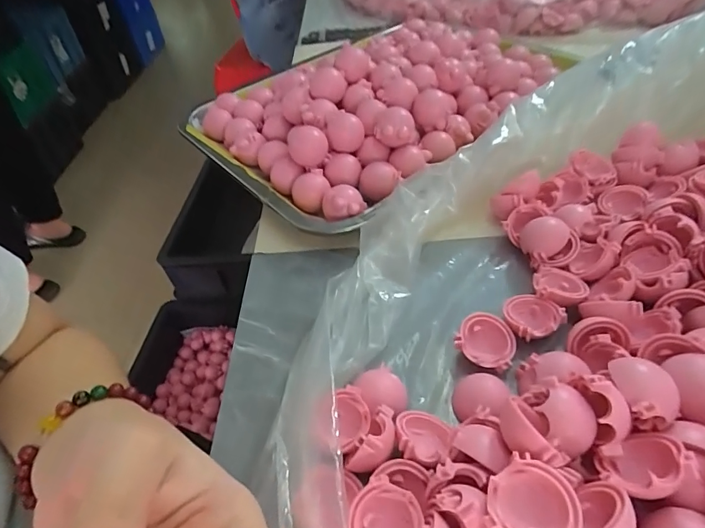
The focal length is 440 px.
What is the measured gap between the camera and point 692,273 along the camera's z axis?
24.3cm

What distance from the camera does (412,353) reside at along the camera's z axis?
0.249 meters

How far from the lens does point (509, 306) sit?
0.250 meters

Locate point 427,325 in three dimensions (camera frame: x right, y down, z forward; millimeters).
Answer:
(43, 36, 258)

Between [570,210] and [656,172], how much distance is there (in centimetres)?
8.2

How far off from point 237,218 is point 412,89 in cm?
58.6

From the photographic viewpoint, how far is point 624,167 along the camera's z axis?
311mm

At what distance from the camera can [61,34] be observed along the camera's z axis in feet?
5.857

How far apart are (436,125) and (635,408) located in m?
0.247

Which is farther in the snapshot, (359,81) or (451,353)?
(359,81)

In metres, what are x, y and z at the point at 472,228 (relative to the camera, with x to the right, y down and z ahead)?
(0.084, -0.025, 0.309)

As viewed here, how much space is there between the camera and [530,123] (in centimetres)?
31.7

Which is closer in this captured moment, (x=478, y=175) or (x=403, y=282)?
(x=403, y=282)

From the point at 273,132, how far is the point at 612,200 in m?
0.271

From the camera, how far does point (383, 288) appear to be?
10.22 inches

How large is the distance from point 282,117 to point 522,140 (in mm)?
199

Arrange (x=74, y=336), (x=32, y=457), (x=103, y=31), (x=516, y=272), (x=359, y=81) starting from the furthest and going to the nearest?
(x=103, y=31) > (x=359, y=81) > (x=74, y=336) > (x=516, y=272) > (x=32, y=457)

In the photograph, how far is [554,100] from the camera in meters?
0.322

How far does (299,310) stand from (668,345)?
0.190 m

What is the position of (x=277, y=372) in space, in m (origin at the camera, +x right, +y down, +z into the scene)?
(-0.042, 0.061, 0.248)

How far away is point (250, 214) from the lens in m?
0.849

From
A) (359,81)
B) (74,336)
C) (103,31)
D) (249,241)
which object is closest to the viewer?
(74,336)

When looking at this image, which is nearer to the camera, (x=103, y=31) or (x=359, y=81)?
(x=359, y=81)
